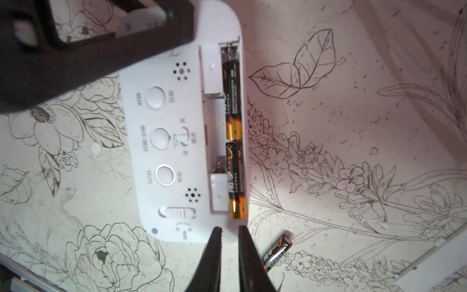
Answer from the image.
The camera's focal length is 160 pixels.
State the lateral offset of the battery seen at (236, 170) with respect to the gripper tips. (Unit: cm)
right: 0.3 centimeters
how much further does the gripper need to advance to be level with the battery seen at (236, 170)
(Unit: cm)
roughly 2.0 centimeters
Operator here: in the gripper camera, should I jog up or down to aim at the battery seen at (236, 170)?
up
